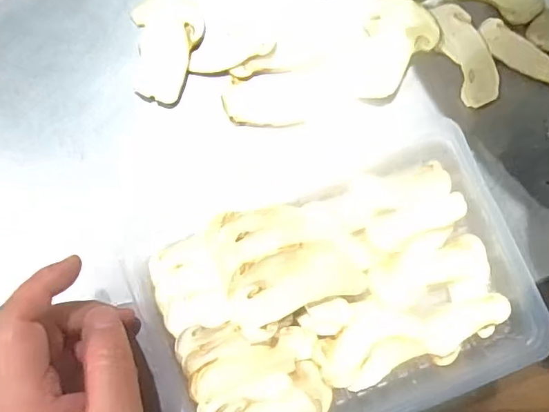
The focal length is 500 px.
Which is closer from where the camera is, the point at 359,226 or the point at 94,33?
the point at 359,226

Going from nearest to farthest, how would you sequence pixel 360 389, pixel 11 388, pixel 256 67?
pixel 11 388 → pixel 360 389 → pixel 256 67

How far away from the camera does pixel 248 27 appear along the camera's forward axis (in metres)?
0.325

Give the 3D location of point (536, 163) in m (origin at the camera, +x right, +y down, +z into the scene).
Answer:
(0.163, -0.026, 0.309)

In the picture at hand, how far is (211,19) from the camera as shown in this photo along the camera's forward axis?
32.8 centimetres

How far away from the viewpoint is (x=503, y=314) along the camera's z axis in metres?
0.282

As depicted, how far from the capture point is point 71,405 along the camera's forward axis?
0.745 feet

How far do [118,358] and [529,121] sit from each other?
0.908 feet

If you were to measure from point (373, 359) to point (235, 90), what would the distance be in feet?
0.600

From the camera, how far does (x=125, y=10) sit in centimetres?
33.4

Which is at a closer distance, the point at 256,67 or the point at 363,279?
the point at 363,279

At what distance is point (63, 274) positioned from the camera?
0.250 metres

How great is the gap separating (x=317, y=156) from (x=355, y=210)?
4.4 cm

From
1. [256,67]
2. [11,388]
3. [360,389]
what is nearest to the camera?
[11,388]

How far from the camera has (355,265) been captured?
290mm

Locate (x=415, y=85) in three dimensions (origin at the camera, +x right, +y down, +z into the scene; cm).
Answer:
(9.0, -7.7, 32.1)

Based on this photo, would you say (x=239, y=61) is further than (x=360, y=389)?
Yes

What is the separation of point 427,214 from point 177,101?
16.9 cm

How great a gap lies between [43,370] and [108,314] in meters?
0.042

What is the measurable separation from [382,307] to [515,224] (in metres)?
0.097

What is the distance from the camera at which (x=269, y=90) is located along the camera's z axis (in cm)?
31.8

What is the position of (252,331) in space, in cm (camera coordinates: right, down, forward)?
(-1.2, 6.7, 26.7)

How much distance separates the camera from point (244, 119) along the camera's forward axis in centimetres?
31.3
